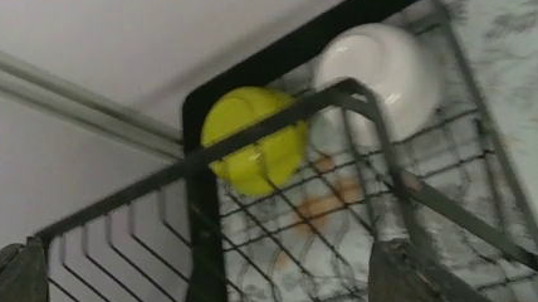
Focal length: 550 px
**From the camera's viewpoint, is the gripper to the left of the yellow-green bowl at (258, 167)? Return a boolean.**
True

**With respect to the white bowl at (376, 54), is the dish rack at (210, 279) on the right or the left as seen in the photo?**
Left.

**For moving the white bowl at (376, 54) to the dish rack at (210, 279), state the direction in the image: up or down.**
Down.

**Quick one: in the image, is the dish rack at (210, 279) down or up from the yellow-green bowl at (258, 167)?**
Down.

